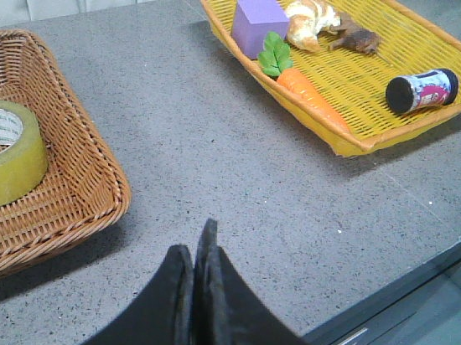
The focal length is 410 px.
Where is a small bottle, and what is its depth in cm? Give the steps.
Pixel: (435, 87)
Opposite edges: (419, 74), (425, 105)
Apparent size = √((425 - 419)² + (105 - 74)²) = 32 px
Actual size ≈ 4.0 cm
Distance = focal length · actual size / apparent size = 410 · 4.0 / 32 = 51.2 cm
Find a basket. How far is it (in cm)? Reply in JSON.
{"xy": [351, 79], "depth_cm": 60.2}
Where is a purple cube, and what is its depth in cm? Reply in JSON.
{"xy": [258, 17], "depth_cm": 57.2}
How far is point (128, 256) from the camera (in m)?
0.384
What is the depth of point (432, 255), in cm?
40.4
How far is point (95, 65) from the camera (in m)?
0.606
